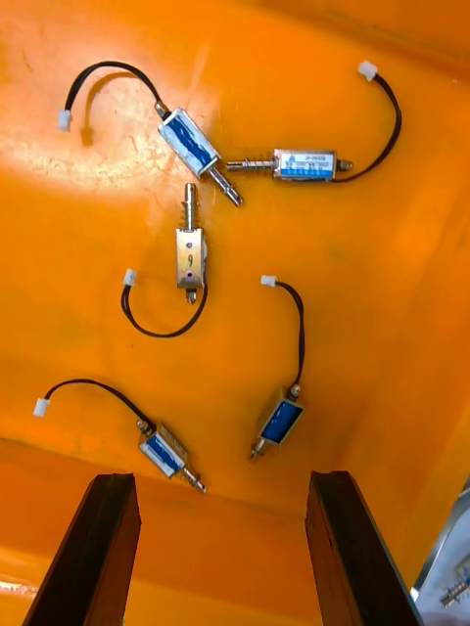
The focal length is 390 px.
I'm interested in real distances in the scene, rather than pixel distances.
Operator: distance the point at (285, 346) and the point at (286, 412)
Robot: 3.6 cm
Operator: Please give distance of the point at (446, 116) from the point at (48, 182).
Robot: 20.7 cm
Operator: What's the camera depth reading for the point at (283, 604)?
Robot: 19.0 cm
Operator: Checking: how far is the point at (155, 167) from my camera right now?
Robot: 19.9 cm
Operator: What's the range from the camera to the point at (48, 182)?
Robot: 20.1 cm
